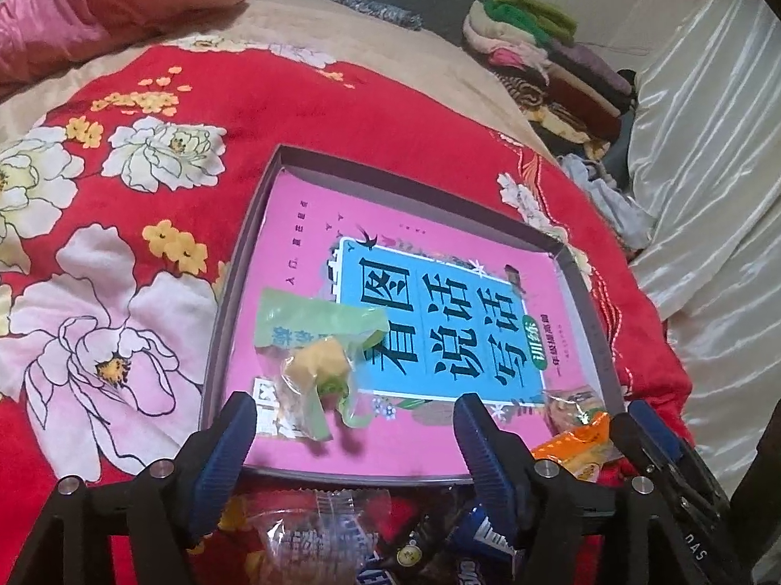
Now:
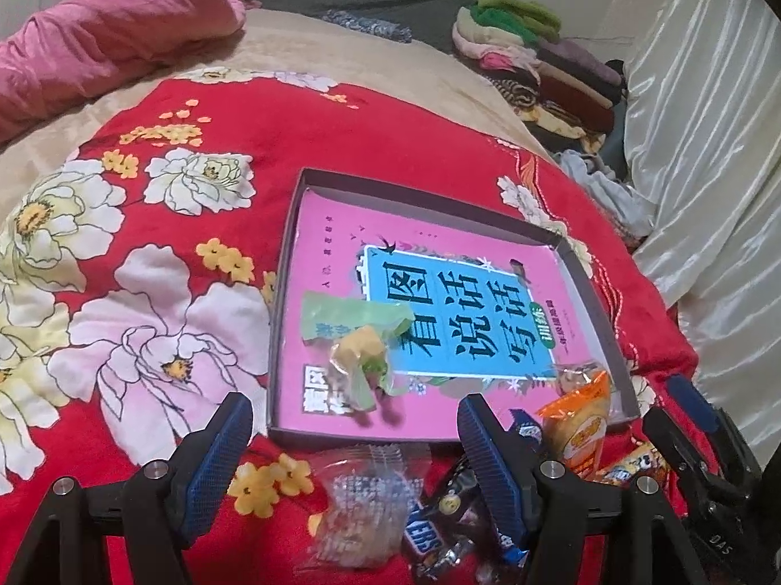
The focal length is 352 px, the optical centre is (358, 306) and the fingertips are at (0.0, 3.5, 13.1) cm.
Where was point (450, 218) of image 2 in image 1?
[443, 213]
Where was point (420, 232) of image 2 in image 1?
[406, 227]
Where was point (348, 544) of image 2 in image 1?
out of view
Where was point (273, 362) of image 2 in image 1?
[215, 372]
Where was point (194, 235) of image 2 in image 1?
[145, 215]
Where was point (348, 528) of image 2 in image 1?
out of view
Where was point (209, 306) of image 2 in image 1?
[153, 298]
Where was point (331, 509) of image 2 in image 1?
[265, 561]
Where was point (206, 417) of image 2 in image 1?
[136, 431]
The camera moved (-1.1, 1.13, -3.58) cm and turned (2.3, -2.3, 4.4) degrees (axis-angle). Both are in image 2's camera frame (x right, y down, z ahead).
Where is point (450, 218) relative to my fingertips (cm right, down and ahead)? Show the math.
Same point in image 1: (443, 213)
Lens distortion: small
Without the rotation = (443, 213) rotated by (-2.3, 2.3, -4.4) degrees = (450, 220)
Disparity in y = 220 − 218 = 2 px, too small to triangulate
Depth by eye ≈ 33.4 cm
Right of the camera ≈ 9.2 cm
Down from the camera ≈ -8.8 cm
Offset = (right, down, depth) − fingertips = (9.2, -8.8, 33.4) − (0.0, 3.5, 13.1) = (9.2, -12.3, 20.3) cm
Would closing now pinch that exact spot? no
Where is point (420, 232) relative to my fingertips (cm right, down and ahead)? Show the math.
Same point in image 1: (406, 227)
Lens distortion: small
Without the rotation = (406, 227) rotated by (-2.3, 2.3, -4.4) degrees = (414, 237)
Disparity in x = 414 − 420 = -6 px, too small to triangulate
Depth by eye ≈ 31.8 cm
Right of the camera ≈ 5.7 cm
Down from the camera ≈ -6.9 cm
Offset = (right, down, depth) − fingertips = (5.7, -6.9, 31.8) − (0.0, 3.5, 13.1) = (5.7, -10.4, 18.7) cm
Would closing now pinch that exact spot? no
